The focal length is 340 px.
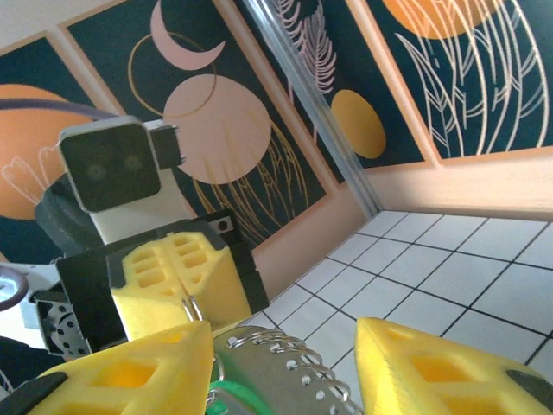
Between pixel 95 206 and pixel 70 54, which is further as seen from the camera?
pixel 70 54

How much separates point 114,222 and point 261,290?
93 millimetres

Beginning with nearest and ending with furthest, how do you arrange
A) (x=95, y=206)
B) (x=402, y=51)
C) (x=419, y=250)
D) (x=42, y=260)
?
(x=95, y=206)
(x=402, y=51)
(x=419, y=250)
(x=42, y=260)

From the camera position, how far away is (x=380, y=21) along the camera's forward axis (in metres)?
0.58

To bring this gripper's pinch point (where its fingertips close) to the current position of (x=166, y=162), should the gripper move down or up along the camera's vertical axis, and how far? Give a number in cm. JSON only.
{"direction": "up", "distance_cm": 6.2}

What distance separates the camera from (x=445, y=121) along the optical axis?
0.60 meters

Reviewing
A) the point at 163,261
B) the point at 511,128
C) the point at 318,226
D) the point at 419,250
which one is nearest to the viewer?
the point at 163,261

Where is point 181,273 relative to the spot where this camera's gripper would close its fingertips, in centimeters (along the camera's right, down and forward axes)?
(-4.1, -0.9, 4.5)

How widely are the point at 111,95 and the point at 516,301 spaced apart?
2.612ft

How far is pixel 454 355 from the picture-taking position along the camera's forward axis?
0.227ft

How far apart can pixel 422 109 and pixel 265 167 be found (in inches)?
14.82

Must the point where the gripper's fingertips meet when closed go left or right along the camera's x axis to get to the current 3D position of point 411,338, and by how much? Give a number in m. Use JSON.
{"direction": "right", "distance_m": 0.028}

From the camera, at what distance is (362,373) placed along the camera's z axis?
88 millimetres

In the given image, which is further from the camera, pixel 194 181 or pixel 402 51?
pixel 194 181

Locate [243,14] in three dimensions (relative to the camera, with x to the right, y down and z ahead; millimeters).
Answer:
(-78, -466, 802)

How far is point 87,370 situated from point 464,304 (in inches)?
20.07

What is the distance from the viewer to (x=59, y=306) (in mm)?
269

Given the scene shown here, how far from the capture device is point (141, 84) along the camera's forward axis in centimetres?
73.5

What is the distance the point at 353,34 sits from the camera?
0.65 meters

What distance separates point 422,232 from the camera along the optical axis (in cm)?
68.8

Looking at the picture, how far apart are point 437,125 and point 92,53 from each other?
69.9 centimetres

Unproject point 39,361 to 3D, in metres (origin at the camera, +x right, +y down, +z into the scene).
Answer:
(-0.481, 0.306, 0.685)

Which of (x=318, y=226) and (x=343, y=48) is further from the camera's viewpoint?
(x=318, y=226)

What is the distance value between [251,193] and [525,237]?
548 mm

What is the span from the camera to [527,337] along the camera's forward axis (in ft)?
1.24

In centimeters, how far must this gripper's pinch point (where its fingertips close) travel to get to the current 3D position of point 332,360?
47.5

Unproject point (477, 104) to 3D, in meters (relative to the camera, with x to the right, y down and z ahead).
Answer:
(0.314, -0.167, 0.528)
